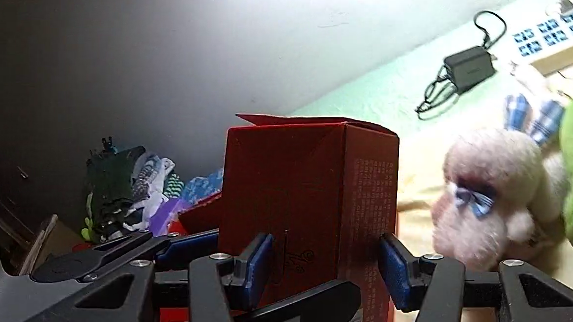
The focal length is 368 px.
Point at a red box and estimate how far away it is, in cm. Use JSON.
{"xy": [311, 195], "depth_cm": 13.4}
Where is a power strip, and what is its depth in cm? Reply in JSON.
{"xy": [566, 38], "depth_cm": 38.9}
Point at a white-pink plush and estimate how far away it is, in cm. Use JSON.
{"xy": [488, 195], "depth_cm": 26.1}
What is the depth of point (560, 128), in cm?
26.7
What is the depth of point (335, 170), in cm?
13.0
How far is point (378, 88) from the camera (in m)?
0.697
